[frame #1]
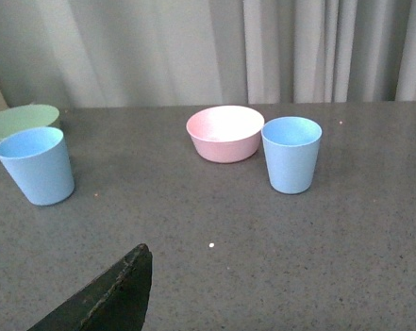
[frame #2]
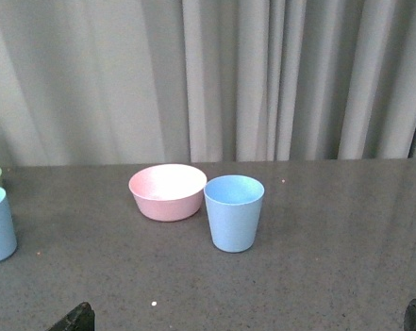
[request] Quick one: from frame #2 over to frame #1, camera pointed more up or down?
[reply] down
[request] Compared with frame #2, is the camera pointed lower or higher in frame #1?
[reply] lower
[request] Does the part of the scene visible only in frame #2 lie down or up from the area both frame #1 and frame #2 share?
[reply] up
